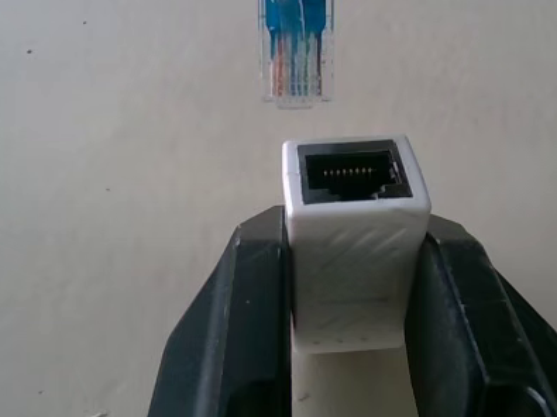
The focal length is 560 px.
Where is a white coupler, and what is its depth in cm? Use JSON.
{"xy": [354, 237], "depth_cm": 8.0}
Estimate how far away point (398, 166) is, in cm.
8.3
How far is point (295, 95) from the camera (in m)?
0.086
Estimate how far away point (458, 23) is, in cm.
16.1
